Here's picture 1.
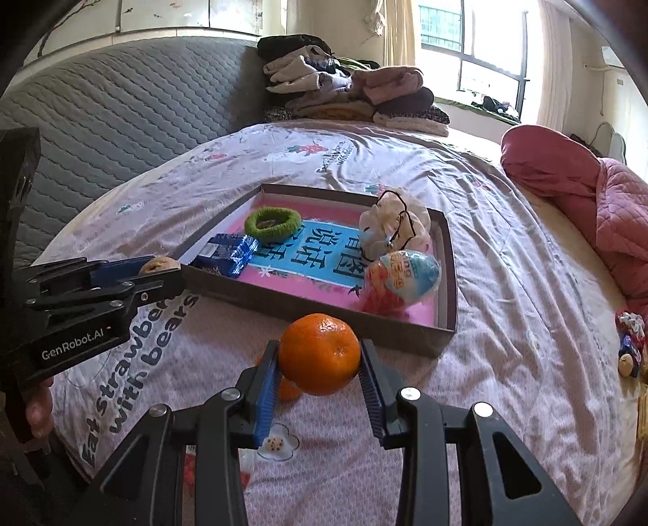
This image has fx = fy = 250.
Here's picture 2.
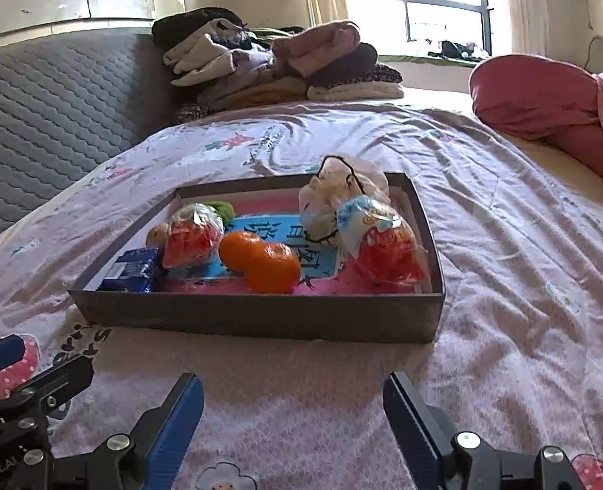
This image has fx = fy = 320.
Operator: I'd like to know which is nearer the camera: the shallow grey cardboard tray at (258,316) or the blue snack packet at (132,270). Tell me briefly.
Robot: The shallow grey cardboard tray, I think.
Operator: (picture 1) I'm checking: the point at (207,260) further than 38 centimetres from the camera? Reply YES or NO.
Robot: NO.
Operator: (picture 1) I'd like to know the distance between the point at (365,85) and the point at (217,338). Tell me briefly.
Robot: About 130.0 centimetres, straight-line.
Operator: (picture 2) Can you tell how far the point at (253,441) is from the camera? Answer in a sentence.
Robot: The camera is 13.6 centimetres from the point at (253,441).
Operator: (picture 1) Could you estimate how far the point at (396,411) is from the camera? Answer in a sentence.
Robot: It's about 6.9 centimetres away.
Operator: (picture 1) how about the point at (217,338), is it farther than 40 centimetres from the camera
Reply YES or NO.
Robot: NO.
